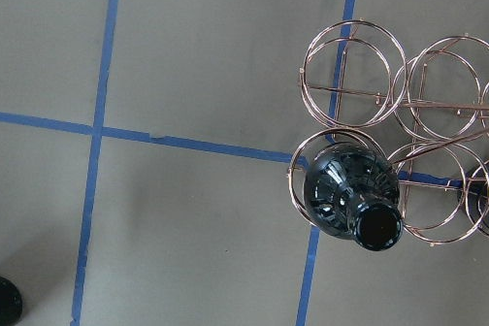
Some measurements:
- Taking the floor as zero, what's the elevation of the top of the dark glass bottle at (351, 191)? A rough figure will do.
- approximately 256 millimetres
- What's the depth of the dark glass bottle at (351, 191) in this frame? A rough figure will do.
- approximately 296 millimetres
